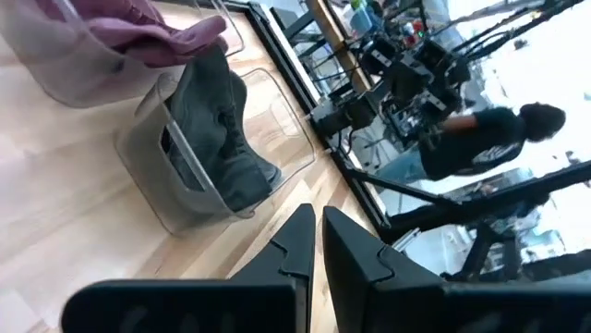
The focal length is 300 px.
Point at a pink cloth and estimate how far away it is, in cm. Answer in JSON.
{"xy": [124, 31], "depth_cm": 27.5}
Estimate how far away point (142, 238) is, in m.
0.320
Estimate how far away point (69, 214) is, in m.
0.274
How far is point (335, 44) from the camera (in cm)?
209.9
